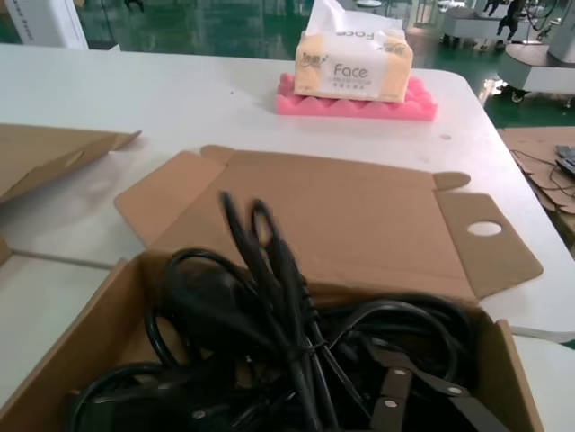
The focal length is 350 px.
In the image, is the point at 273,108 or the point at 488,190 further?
the point at 273,108

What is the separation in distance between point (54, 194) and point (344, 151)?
1.087ft

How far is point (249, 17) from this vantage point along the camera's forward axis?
3.862 m

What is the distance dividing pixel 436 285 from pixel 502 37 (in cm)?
283.0

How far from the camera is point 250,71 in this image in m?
0.658

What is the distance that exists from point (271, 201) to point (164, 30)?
12.380ft

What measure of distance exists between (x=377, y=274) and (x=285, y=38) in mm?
3459

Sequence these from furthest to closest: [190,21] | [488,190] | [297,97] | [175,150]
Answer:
[190,21]
[297,97]
[175,150]
[488,190]

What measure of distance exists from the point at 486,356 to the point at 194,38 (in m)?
3.608

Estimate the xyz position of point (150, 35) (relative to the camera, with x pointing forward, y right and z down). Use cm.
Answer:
(326.7, -129.9, -170.6)

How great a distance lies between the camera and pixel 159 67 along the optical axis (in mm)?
681

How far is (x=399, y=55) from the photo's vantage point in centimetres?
45.5

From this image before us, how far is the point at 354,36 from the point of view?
18.52 inches

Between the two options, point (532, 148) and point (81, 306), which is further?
point (532, 148)

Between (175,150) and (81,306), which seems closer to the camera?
(81,306)

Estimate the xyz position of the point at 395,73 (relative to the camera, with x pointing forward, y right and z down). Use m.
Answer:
(0.462, 0.141, -0.190)

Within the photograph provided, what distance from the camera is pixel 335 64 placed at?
0.463m

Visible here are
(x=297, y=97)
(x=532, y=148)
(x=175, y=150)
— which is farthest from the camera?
(x=532, y=148)

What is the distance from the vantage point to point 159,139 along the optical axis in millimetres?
465

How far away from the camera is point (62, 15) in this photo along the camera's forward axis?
6.093ft

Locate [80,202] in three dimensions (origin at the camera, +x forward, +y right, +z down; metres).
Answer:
(0.364, -0.217, -0.015)

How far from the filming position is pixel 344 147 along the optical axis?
443 millimetres

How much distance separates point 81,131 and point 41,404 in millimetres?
398
